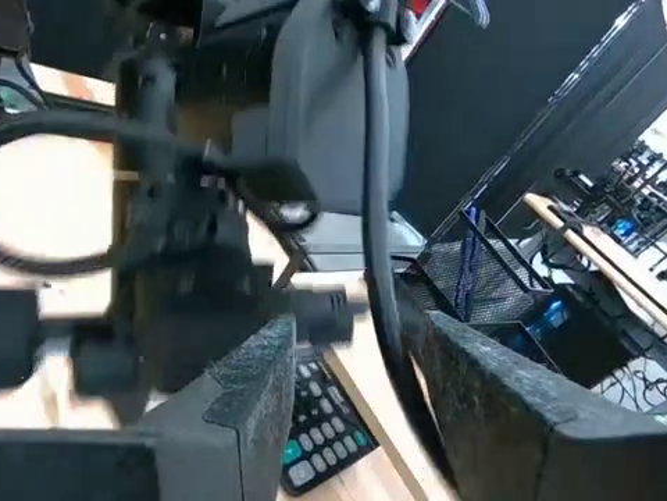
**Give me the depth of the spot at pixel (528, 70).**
approximately 99.9 in

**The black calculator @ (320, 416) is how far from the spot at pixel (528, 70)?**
approximately 103.4 in

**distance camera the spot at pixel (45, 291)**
approximately 16.2 in

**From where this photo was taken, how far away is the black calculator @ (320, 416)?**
approximately 18.1 in

